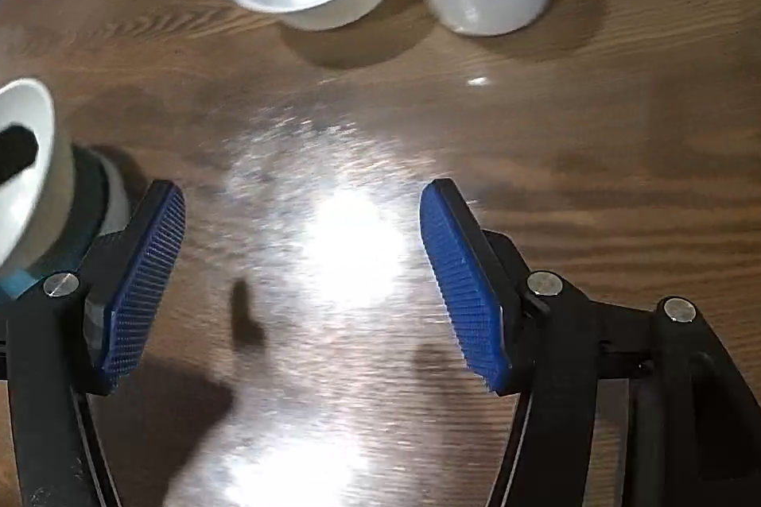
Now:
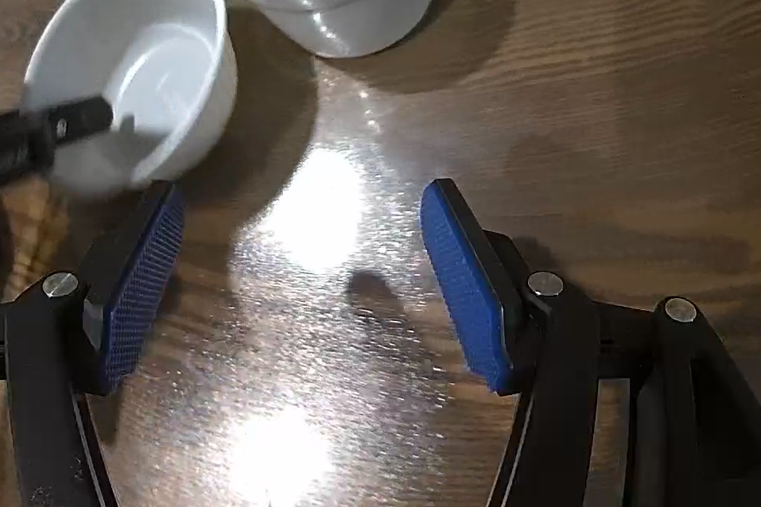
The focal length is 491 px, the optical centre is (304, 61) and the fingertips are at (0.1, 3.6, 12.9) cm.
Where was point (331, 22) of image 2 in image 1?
[478, 2]
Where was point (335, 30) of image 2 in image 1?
[478, 9]
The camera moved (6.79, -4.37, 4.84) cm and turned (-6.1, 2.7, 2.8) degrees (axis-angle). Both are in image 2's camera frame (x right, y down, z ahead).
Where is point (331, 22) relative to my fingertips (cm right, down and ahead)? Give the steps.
Same point in image 1: (478, 2)
Lens distortion: too large to triangulate
Estimated depth ≈ 17.3 cm
Right of the camera = (x − centre x) × depth ÷ focal length = (331 − 304) × 17.3 ÷ 491 = 1.0 cm
Down from the camera = (y − centre y) × depth ÷ focal length = (22 − 61) × 17.3 ÷ 491 = -1.4 cm
Offset = (right, down, depth) − fingertips = (1.0, -1.4, 17.3) − (0.1, 3.6, 12.9) = (0.9, -5.0, 4.4) cm
Would the fingertips close on that exact spot? no
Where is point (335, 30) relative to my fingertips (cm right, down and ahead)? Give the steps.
Same point in image 1: (478, 9)
Lens distortion: too large to triangulate
Estimated depth ≈ 17.8 cm
Right of the camera = (x − centre x) × depth ÷ focal length = (335 − 304) × 17.8 ÷ 491 = 1.1 cm
Down from the camera = (y − centre y) × depth ÷ focal length = (30 − 61) × 17.8 ÷ 491 = -1.1 cm
Offset = (right, down, depth) − fingertips = (1.1, -1.1, 17.8) − (0.1, 3.6, 12.9) = (1.0, -4.7, 4.9) cm
Would the fingertips close on that exact spot? no
